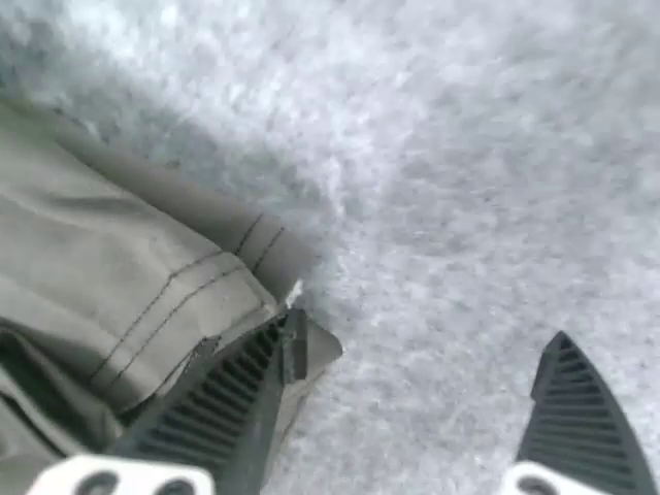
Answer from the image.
[request] Pick the nearer of the surface at (272,71) and the surface at (304,306).
[reply] surface at (272,71)
[request] Pick the nearer of the surface at (457,100) and the surface at (609,302).
[reply] surface at (457,100)
[request] Distance of the surface at (398,166) relative to the surface at (304,306) (mm)?
[reply] 58
[request] How far is the surface at (514,304) from me, looking through this camera (mm)?
[reply] 167
[request] How far does the surface at (547,246) lie from the point of view of this shot (mm)?
[reply] 159
[request] Guess how far the surface at (398,166) is from the lens. Measure in mm.
[reply] 147
